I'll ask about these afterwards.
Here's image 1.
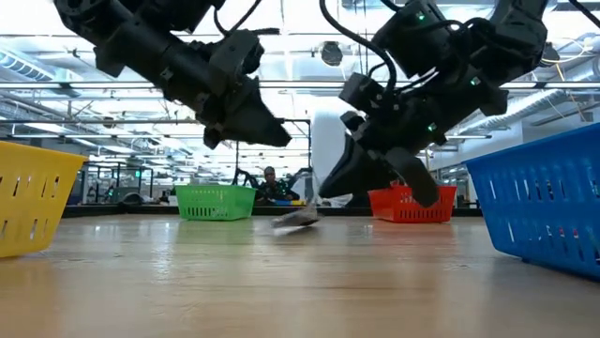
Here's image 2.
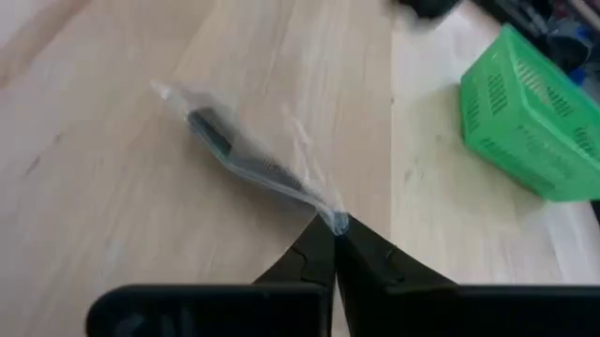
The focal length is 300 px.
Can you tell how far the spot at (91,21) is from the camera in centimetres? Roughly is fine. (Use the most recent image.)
14 cm
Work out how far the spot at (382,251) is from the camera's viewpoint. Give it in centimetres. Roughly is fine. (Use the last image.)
7 cm
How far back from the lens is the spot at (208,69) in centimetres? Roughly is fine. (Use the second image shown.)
16 cm
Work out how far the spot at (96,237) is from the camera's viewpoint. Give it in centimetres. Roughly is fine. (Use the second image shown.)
11 cm
